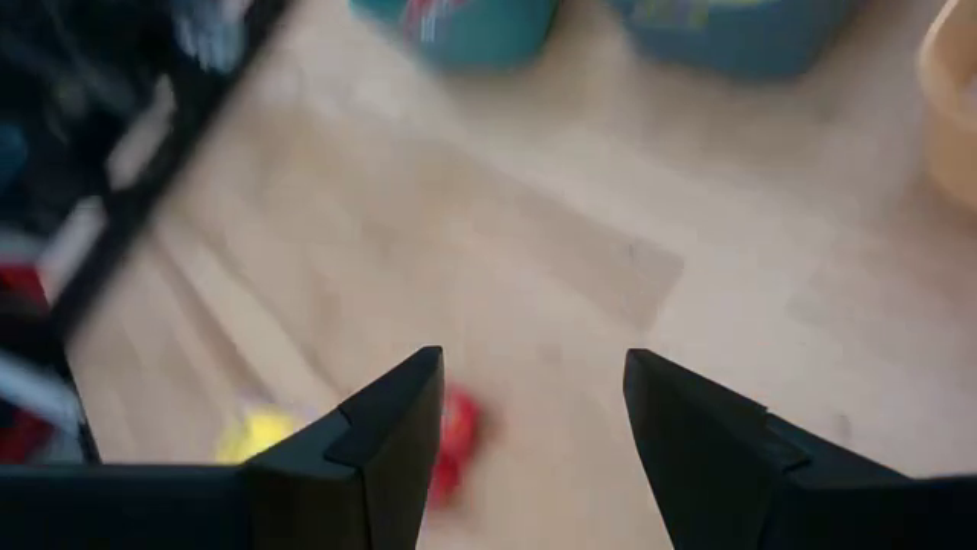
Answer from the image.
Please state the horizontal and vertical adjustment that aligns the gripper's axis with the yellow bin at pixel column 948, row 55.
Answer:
0.148 m to the right and 0.069 m up.
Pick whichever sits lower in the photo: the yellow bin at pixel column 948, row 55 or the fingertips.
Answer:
The fingertips.
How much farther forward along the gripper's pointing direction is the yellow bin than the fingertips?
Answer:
Roughly 0.092 m.
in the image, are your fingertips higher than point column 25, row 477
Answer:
Yes.
